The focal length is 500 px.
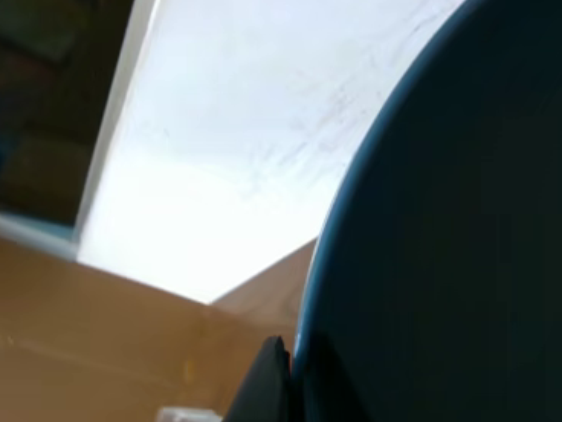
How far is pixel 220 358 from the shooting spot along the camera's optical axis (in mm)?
1051

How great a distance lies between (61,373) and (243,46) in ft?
3.040

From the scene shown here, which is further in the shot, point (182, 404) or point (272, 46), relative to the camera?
point (182, 404)

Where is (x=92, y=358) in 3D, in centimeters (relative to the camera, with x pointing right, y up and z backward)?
(-43.2, -33.7, -114.6)

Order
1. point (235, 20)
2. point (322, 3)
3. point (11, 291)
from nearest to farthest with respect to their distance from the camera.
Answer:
point (322, 3)
point (235, 20)
point (11, 291)

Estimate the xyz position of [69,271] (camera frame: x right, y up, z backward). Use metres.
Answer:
(-0.505, -0.143, -1.188)

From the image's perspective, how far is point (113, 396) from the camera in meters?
1.138

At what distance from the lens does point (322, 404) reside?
6.7cm

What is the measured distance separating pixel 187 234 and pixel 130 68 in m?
0.426

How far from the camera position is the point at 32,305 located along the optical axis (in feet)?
3.701

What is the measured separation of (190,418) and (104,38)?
1.042m

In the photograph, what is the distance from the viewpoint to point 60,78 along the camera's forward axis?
1.302 meters

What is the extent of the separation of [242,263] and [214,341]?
0.242 meters

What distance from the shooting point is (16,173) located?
1006 mm

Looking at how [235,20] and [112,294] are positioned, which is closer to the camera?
[235,20]

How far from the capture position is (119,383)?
1154mm

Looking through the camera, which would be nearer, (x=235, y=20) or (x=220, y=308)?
(x=235, y=20)

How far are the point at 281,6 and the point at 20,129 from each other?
1.020 meters

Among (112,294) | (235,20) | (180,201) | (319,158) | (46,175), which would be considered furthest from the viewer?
(112,294)

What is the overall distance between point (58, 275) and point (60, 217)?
0.151 m

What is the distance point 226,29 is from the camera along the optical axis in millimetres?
471

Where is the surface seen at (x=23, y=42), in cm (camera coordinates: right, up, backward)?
(-67.7, 44.5, -128.2)

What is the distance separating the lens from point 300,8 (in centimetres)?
43.0
